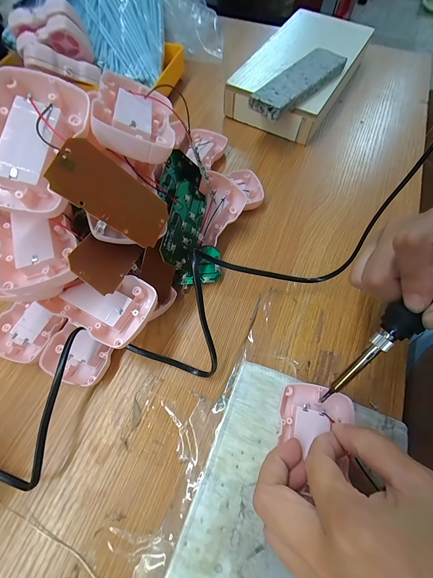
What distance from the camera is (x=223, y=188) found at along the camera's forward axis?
26.7 cm

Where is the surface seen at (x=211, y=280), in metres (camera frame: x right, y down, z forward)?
(-0.005, -0.008, 0.255)

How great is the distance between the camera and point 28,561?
0.557 feet

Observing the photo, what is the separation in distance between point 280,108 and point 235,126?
100 mm

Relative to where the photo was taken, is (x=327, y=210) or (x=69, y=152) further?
(x=327, y=210)

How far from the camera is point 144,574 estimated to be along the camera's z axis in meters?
0.166

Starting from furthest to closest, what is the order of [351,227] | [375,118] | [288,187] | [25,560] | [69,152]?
[375,118]
[288,187]
[351,227]
[25,560]
[69,152]

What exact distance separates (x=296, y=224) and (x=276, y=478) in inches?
9.85

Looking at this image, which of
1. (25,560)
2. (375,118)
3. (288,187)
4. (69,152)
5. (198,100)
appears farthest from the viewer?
(198,100)

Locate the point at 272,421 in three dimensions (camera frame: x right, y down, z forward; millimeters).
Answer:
(44, 106, 202)

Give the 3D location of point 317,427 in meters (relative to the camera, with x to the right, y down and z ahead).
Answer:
(0.074, 0.101, 0.186)

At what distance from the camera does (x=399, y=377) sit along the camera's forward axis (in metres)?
0.222

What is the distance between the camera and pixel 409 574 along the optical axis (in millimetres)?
98

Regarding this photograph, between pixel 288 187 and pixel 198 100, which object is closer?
pixel 288 187

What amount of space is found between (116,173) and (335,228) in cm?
24.5

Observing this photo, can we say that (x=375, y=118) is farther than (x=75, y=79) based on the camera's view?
Yes

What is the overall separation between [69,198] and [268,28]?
0.582m

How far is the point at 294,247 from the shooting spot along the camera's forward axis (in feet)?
0.941

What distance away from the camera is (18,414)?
0.211 meters

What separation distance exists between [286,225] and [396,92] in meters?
0.343

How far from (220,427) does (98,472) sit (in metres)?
0.098

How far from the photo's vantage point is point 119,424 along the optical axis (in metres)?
0.206

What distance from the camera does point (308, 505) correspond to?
0.449ft
